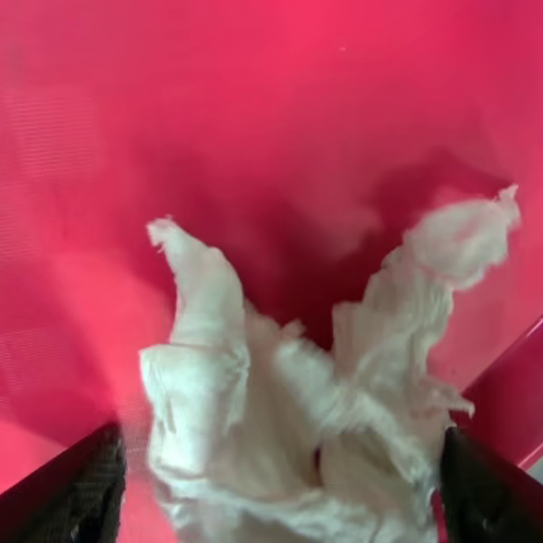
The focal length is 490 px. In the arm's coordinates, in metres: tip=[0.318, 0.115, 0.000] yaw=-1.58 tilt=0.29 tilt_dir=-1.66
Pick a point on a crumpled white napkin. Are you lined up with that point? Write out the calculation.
Crumpled white napkin: pixel (300, 415)
Where the gripper would land: (279, 449)
Gap right in the picture: about 0.002 m
Gap up in the picture: about 0.014 m
Picture right, in the arm's axes = (cos(yaw), sin(yaw)) = (cos(-1.58), sin(-1.58)) = (-0.009, -1.000)
Picture up, in the arm's axes = (-sin(yaw), cos(yaw)) = (1.000, -0.009)
Move = gap right * picture right + gap up * picture up = 0.002 * (-0.009, -1.000) + 0.014 * (1.000, -0.009) = (0.014, -0.002) m
Goal = tip + move = (0.318, 0.115) + (0.014, -0.002) = (0.332, 0.113) m
Distance to move = sqrt(0.014^2 + (-0.002)^2) = 0.014 m
Lined up (within 0.02 m)? 0.014 < 0.02, so yes
